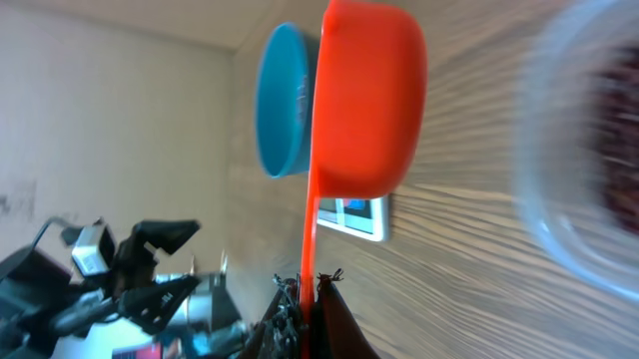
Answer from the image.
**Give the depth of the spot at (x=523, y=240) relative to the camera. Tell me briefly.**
The estimated depth of the spot at (x=523, y=240) from the camera is 21.3 centimetres.

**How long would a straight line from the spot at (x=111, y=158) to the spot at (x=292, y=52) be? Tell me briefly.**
Measured in 3D, the distance from the spot at (x=111, y=158) to the spot at (x=292, y=52) is 82.1 centimetres.

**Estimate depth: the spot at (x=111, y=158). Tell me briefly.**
From the lens, the spot at (x=111, y=158) is about 96.1 centimetres away.

